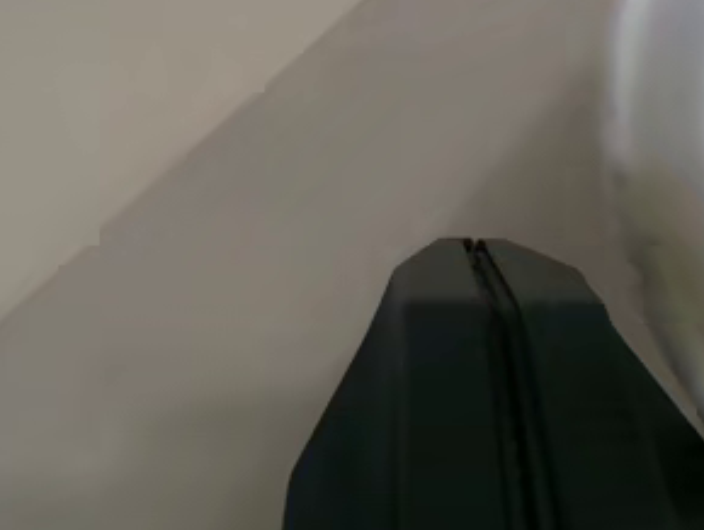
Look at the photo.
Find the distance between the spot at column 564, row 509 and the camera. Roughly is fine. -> The camera is 6 cm from the spot at column 564, row 509.
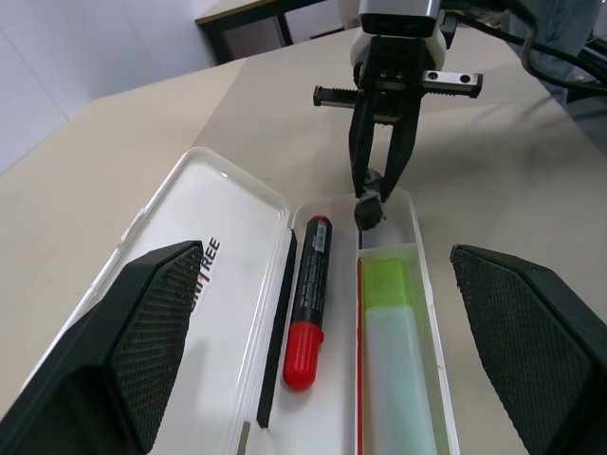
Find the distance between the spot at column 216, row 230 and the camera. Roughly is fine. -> The camera is 23 cm from the spot at column 216, row 230.
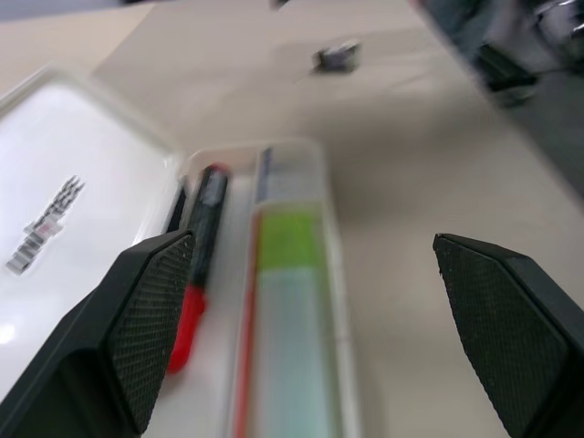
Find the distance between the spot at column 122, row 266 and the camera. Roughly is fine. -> The camera is 7 cm from the spot at column 122, row 266.
